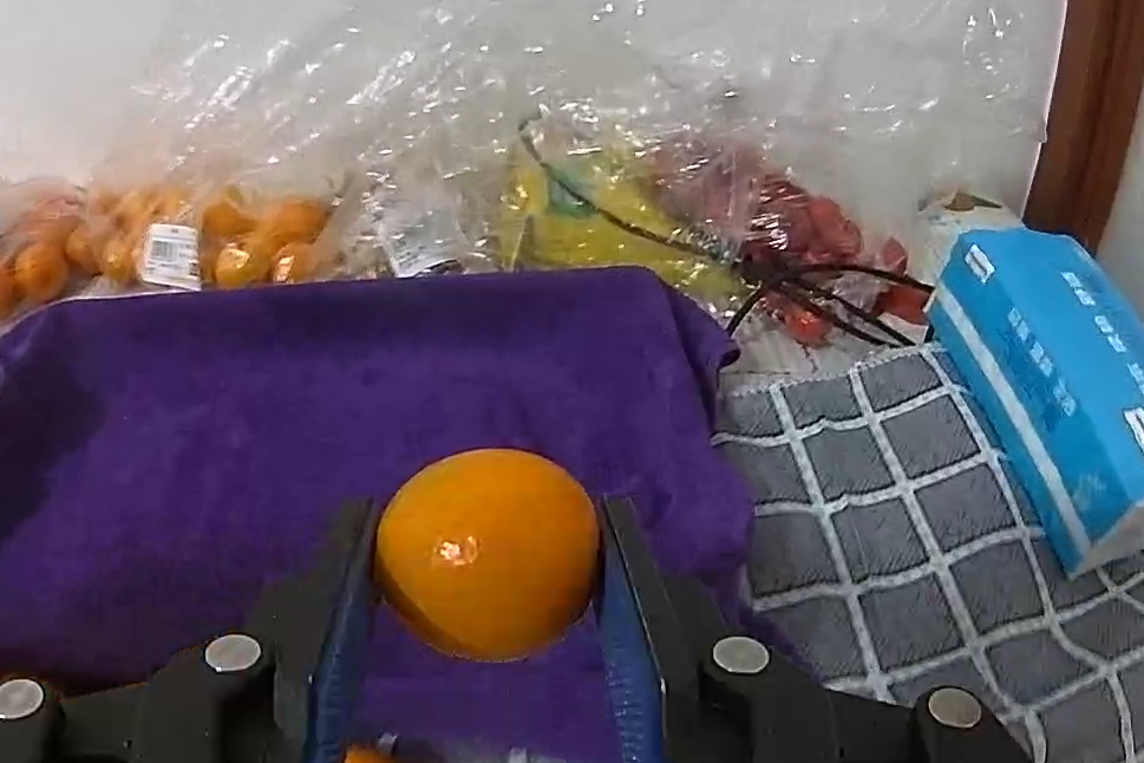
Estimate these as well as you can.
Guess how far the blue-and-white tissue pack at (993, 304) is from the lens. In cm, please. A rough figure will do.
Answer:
26 centimetres
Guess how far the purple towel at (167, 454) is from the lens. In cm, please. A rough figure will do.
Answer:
31 centimetres
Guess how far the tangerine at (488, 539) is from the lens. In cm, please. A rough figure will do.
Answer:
10 centimetres
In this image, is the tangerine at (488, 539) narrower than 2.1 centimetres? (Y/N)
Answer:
N
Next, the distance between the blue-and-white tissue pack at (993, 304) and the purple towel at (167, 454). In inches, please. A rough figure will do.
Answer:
15 inches
